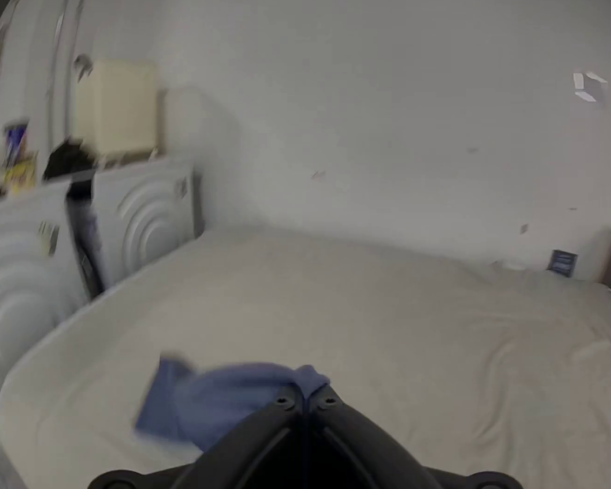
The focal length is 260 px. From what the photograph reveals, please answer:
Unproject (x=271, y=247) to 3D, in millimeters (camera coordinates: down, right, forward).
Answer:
(10, -125, 975)

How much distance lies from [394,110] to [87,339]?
4.158 ft

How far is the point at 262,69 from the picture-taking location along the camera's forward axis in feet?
3.451

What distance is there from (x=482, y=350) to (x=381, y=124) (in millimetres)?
906

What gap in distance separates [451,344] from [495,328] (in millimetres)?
169

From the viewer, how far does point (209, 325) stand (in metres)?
0.536

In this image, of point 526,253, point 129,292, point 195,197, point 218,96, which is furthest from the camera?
point 195,197

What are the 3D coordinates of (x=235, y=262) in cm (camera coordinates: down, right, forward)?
(5.7, -22.6, 83.6)

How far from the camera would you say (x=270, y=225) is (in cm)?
128.4

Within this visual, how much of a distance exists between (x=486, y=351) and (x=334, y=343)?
0.353 meters

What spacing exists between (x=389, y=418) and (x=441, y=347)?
22.5cm

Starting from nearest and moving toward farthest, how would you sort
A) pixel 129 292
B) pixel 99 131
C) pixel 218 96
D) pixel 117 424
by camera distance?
pixel 117 424 < pixel 129 292 < pixel 99 131 < pixel 218 96

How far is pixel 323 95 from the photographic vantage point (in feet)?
3.384

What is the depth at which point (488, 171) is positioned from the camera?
933 millimetres

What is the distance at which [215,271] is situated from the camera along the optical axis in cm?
77.2

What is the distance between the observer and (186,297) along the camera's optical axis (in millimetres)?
630

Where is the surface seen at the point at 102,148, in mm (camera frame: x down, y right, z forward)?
(-424, -844, 860)

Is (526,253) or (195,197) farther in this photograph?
(195,197)

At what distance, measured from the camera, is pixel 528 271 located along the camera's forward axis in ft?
2.925

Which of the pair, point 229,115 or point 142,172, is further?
point 229,115

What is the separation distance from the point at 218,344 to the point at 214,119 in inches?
44.38

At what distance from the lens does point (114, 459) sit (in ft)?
0.736

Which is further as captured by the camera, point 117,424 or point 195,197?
point 195,197
